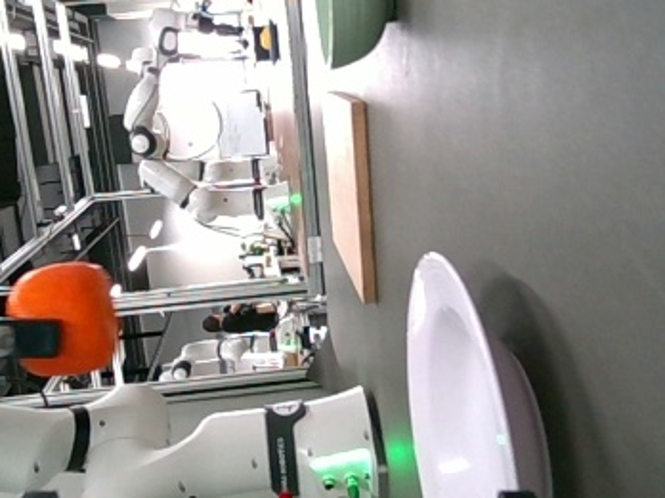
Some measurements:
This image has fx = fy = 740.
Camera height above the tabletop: 129 millimeters
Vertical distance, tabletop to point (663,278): 0 millimeters
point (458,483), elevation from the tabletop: 19 millimeters
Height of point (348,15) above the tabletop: 42 millimeters
